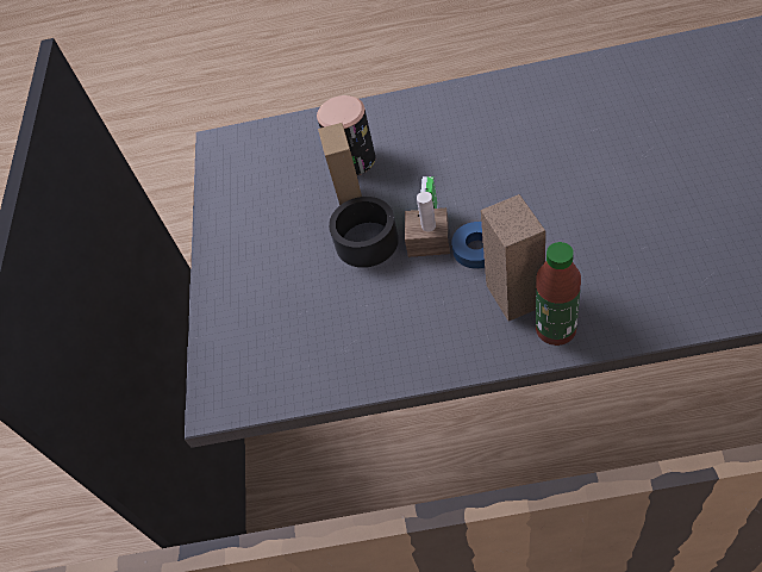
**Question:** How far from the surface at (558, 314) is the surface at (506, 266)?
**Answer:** 0.087 m

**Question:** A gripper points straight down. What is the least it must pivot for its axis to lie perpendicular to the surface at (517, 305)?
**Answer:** 90 degrees

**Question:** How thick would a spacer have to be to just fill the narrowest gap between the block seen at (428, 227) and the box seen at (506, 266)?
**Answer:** 0.078 m

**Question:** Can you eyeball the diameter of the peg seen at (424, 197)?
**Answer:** 0.021 m

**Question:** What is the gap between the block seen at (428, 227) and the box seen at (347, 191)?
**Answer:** 0.076 m

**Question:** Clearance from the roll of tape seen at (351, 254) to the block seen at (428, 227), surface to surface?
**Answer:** 0.015 m

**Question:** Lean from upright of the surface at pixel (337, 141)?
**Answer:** 90 degrees

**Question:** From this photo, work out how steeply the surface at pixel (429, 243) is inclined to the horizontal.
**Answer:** 88 degrees

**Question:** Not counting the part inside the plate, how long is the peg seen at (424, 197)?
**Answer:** 0.061 m

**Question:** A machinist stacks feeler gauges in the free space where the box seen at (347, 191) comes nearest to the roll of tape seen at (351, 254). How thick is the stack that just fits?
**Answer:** 0.009 m

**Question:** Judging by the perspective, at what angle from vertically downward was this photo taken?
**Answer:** 37 degrees

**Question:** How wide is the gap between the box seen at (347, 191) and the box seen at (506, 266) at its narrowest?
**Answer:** 0.233 m

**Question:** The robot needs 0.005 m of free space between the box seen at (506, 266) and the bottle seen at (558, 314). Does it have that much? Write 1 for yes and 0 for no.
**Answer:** 1

